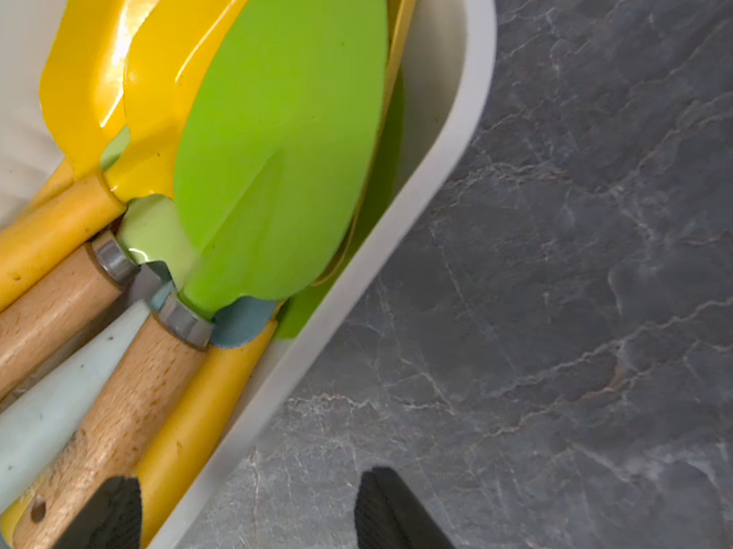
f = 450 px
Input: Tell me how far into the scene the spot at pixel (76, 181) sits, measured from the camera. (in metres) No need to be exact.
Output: 0.14 m.
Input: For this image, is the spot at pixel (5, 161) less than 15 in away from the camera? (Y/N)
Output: Y.
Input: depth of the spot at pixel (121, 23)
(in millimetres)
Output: 147 mm.
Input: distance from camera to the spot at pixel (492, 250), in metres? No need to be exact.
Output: 0.17 m.
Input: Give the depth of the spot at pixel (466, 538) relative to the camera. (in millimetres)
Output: 161 mm.
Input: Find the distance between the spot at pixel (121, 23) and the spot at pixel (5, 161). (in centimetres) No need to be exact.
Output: 8 cm.
